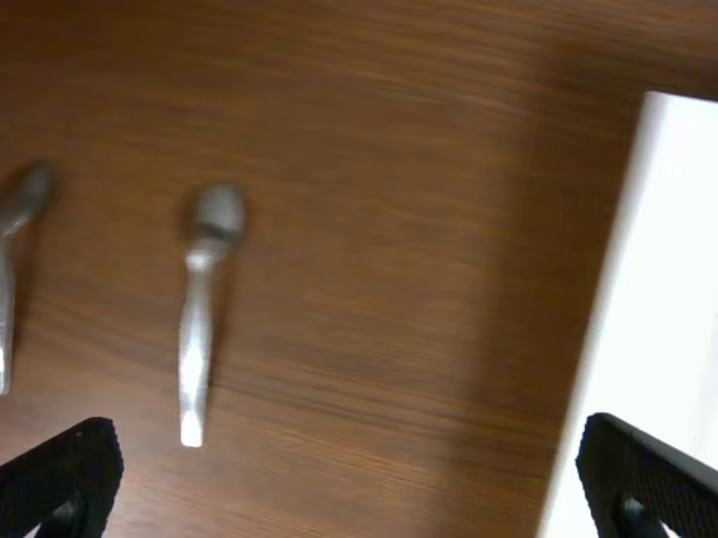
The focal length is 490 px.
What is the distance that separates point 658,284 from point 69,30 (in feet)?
1.067

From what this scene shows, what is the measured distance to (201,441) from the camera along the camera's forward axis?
0.840 feet

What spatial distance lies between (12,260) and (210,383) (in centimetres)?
13.2

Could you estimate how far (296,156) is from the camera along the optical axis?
0.245m

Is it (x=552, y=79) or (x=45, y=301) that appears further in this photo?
(x=45, y=301)

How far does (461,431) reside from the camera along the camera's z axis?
24.0cm

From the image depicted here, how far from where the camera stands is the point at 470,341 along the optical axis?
0.238m

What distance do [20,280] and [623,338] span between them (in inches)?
12.43

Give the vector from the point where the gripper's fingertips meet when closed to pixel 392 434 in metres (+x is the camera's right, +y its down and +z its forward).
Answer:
(0.019, 0.049, 0.149)

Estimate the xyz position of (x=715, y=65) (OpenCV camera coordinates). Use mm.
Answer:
(161, -92, 219)

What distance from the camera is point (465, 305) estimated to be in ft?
0.780

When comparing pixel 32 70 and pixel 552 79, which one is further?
pixel 32 70

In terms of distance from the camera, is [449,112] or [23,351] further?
[23,351]

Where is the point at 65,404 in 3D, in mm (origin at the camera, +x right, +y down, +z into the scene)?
(-163, 75, 265)

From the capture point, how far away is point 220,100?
0.815ft

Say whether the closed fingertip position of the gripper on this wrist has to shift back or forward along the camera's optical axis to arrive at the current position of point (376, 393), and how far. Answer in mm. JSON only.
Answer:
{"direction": "forward", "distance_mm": 150}

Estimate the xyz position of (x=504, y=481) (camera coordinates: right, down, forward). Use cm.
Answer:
(7.2, 10.5, 23.8)

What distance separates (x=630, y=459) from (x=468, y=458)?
0.173 m

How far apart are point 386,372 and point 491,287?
0.067 m

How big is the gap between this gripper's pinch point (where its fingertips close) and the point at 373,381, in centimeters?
15.1

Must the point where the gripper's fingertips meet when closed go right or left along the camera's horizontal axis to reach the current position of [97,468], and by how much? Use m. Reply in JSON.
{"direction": "left", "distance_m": 0.046}

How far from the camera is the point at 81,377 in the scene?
26.3cm

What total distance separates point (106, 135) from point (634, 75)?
26.5cm

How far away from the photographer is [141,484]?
0.859 feet

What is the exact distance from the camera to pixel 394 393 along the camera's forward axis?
0.243m
